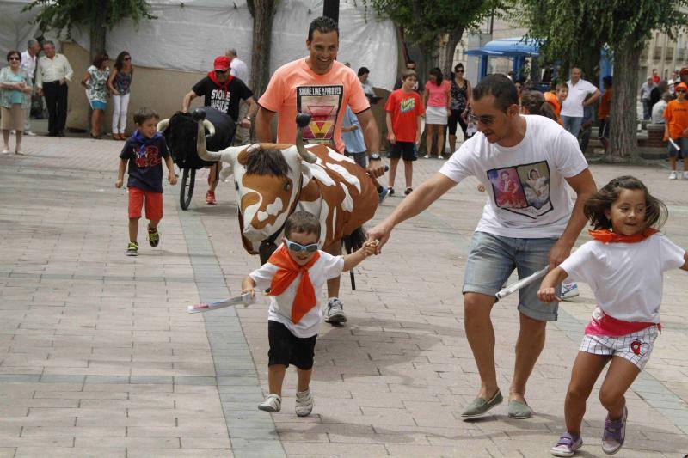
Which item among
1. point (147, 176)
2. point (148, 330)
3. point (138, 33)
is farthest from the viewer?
point (138, 33)

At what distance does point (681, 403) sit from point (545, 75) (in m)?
21.0

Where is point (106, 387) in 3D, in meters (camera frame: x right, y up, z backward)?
(-1.27, -0.84, -6.11)

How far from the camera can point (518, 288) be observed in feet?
17.4

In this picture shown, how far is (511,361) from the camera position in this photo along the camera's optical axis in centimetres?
718

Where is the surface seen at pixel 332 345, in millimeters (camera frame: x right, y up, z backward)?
(-75, -754, -7375)

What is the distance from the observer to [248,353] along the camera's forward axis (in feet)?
22.9

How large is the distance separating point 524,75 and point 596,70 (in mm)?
3499

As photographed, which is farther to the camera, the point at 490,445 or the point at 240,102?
the point at 240,102

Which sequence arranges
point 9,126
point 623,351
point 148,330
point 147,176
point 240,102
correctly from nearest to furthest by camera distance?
1. point 623,351
2. point 148,330
3. point 147,176
4. point 240,102
5. point 9,126

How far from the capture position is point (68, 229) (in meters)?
11.6

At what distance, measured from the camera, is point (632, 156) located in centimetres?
2380

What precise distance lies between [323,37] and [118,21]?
1594 cm

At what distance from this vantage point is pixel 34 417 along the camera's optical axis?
18.0 feet

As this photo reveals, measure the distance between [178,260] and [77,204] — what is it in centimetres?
378

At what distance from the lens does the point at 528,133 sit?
5.68m

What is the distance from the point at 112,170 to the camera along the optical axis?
57.2ft

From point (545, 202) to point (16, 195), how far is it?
948 cm

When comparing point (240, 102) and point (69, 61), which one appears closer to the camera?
point (240, 102)

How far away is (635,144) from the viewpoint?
2388 centimetres

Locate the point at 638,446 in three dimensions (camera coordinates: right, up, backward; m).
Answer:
(1.43, -1.06, -5.56)

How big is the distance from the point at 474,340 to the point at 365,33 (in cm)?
1757

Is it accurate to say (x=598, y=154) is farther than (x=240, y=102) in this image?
Yes
